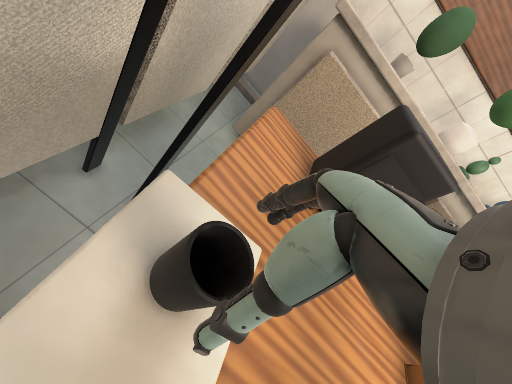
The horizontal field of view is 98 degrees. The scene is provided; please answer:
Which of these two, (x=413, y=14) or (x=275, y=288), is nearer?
(x=275, y=288)

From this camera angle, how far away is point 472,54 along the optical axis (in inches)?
58.02

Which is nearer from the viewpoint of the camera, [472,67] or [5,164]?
[5,164]

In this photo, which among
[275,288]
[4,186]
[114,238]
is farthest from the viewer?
[4,186]

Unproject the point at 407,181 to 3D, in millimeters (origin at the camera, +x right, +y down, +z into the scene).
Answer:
(245, -17, 361)

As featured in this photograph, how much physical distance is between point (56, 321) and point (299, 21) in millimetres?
2275

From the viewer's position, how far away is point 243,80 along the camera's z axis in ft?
6.663

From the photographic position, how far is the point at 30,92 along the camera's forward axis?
41.3cm

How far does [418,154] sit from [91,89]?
0.693 metres

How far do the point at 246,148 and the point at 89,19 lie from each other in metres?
0.351

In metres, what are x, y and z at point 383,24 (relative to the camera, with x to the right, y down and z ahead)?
(0.893, -1.174, 1.563)

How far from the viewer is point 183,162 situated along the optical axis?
124.1 centimetres

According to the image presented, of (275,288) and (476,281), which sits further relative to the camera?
(275,288)

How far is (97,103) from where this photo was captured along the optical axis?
0.593 metres

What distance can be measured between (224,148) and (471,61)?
5.865 feet

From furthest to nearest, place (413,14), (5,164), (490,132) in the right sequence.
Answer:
(490,132)
(413,14)
(5,164)

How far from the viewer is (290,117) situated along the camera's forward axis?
1336 millimetres

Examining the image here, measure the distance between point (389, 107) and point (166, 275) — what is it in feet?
4.584

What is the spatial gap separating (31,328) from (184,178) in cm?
109.8

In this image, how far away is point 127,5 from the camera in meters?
0.424

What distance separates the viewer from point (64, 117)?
537 millimetres

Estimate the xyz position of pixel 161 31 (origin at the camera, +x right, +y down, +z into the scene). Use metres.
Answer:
(-0.241, -0.409, 0.569)

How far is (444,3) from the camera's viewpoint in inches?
54.75
